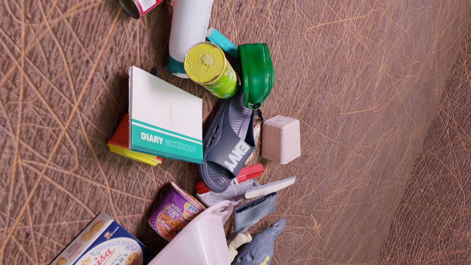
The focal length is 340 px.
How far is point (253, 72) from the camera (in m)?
0.732
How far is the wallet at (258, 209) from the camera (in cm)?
84.7
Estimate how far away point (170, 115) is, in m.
0.646
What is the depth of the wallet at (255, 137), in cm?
88.5
